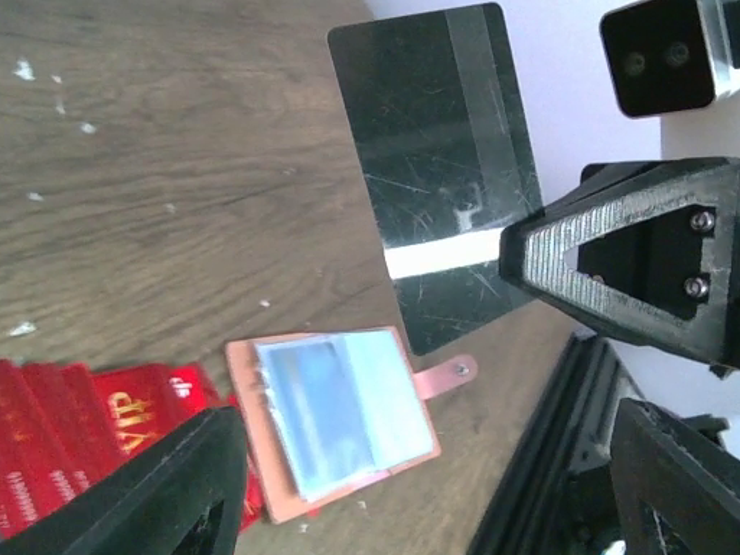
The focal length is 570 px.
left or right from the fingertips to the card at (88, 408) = left
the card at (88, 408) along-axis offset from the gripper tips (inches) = 5
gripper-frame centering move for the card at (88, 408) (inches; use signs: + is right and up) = [-6, -4]
